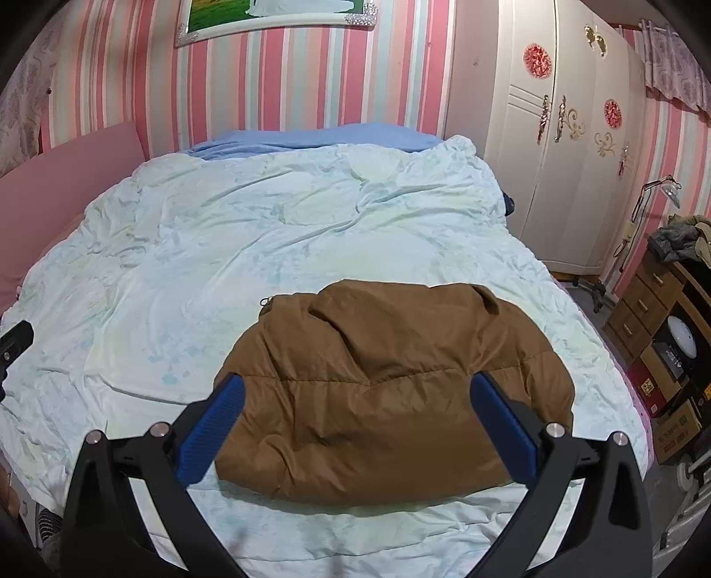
- the brown puffer jacket located at column 391, row 383 observed depth: 30.9 centimetres
- the white wardrobe located at column 556, row 133 camera depth: 105.8 centimetres
- depth order the spot at pixel column 292, row 232 vs the spot at pixel column 202, row 124 - farther: The spot at pixel column 202, row 124
- nearest pick (the spot at pixel column 133, row 244, the spot at pixel column 416, row 329): The spot at pixel column 416, row 329
- depth to the pale blue floral quilt located at column 222, row 249: 76.7 centimetres
- closer to camera (the spot at pixel column 549, row 442 vs the spot at pixel column 284, row 355): The spot at pixel column 549, row 442
- the spot at pixel column 297, row 84 camera range: 137.0 centimetres
- d(the spot at pixel column 284, row 355, the white wardrobe located at column 556, row 133): 173.8 centimetres
